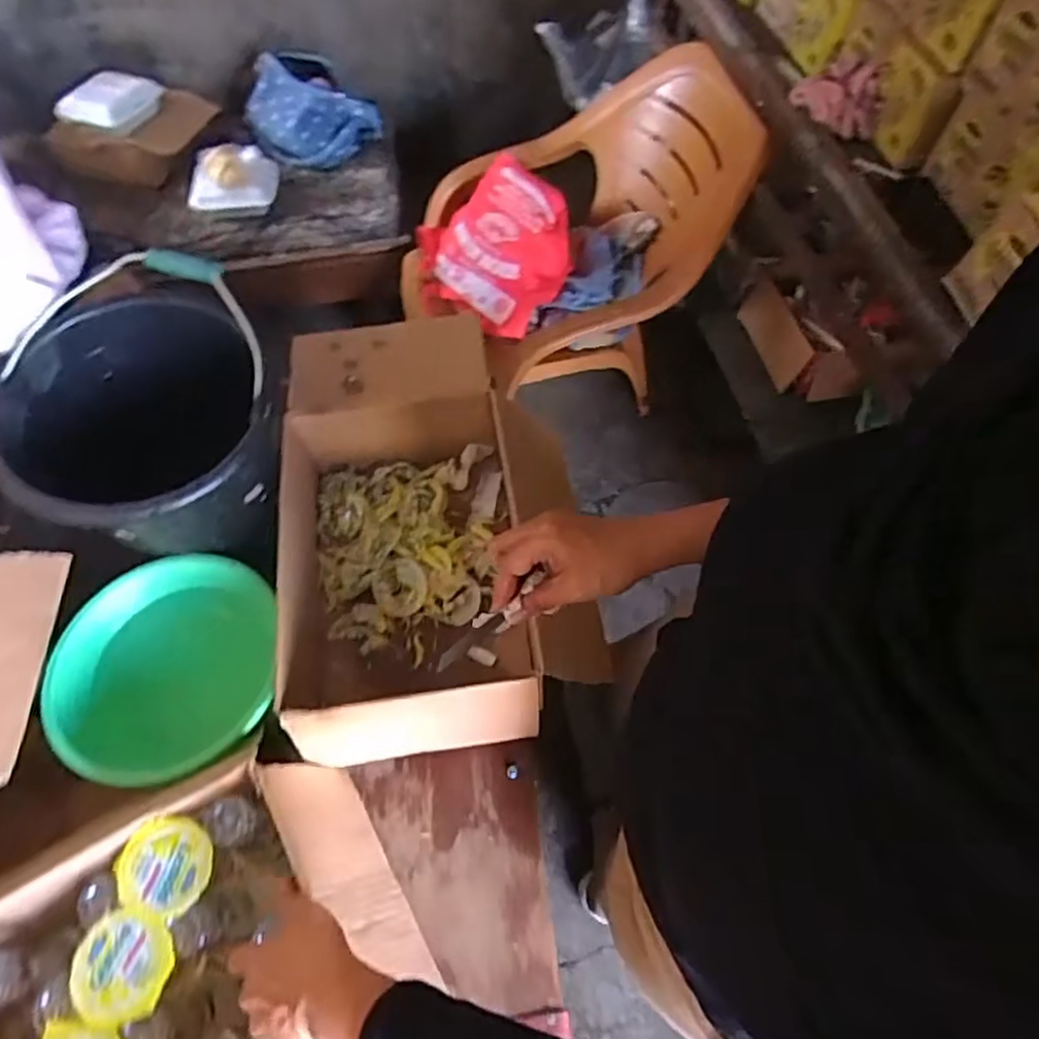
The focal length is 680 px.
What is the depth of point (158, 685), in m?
0.67
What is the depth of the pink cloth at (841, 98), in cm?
110.6
